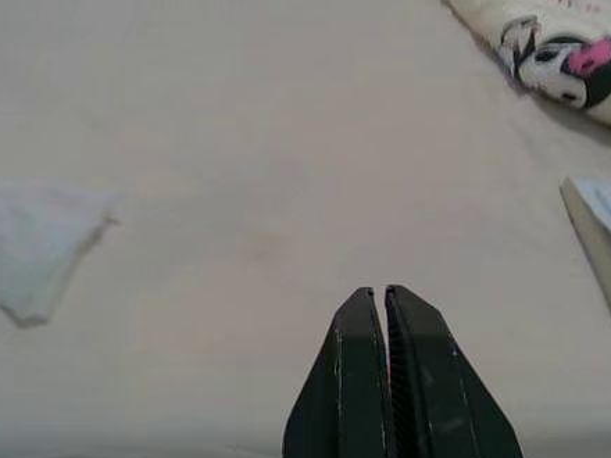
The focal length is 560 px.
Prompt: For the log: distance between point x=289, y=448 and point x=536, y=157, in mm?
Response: About 456 mm apart.

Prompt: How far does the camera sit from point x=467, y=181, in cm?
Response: 42.9 cm.

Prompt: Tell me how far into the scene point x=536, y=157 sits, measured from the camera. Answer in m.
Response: The depth is 0.471 m.

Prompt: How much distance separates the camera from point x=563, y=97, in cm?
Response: Close to 53.8 cm.

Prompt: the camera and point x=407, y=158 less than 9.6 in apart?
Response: no

